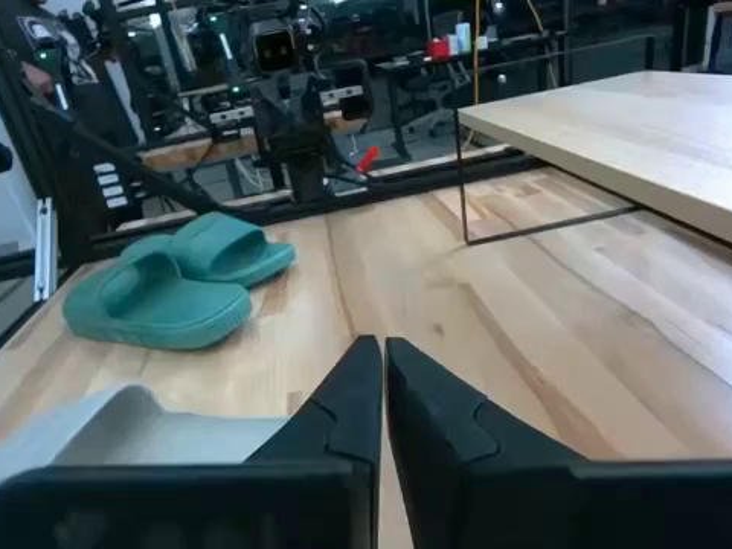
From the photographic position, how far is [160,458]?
0.30 metres

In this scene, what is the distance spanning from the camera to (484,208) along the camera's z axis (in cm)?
66.3

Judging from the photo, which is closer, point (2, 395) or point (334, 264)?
point (2, 395)

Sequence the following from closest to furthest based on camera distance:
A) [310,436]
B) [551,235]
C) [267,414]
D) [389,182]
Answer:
[310,436]
[267,414]
[551,235]
[389,182]

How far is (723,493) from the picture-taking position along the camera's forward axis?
0.118ft

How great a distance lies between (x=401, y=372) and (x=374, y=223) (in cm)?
60.5

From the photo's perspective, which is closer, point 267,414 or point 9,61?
point 267,414

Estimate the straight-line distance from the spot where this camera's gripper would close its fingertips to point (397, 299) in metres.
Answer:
0.37

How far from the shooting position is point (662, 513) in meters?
0.04

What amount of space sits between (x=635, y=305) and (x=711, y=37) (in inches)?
159.91

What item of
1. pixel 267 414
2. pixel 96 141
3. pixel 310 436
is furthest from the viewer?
pixel 96 141

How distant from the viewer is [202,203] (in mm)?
716

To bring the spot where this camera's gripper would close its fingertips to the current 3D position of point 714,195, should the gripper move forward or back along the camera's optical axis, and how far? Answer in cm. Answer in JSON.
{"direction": "forward", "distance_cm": 10.0}

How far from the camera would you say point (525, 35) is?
447.1 centimetres

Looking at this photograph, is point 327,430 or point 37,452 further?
point 37,452

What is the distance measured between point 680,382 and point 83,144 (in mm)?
728

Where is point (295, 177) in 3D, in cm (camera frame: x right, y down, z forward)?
(-10.7, -14.6, 74.0)

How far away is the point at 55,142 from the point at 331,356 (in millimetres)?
537

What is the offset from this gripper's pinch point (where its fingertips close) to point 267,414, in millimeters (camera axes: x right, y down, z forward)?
(-77, 83, 246)

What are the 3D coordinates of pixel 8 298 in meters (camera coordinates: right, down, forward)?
(-0.491, 0.033, 0.656)

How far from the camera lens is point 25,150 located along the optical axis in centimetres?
64.8

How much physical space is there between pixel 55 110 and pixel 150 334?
39.9 centimetres

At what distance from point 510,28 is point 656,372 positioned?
4866mm

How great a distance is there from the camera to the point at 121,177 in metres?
0.76

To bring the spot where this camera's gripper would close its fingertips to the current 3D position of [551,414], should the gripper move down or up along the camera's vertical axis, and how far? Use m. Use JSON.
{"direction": "down", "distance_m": 0.069}

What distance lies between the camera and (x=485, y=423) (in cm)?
6.8

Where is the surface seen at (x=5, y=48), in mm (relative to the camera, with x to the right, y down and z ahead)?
(-456, -287, 599)
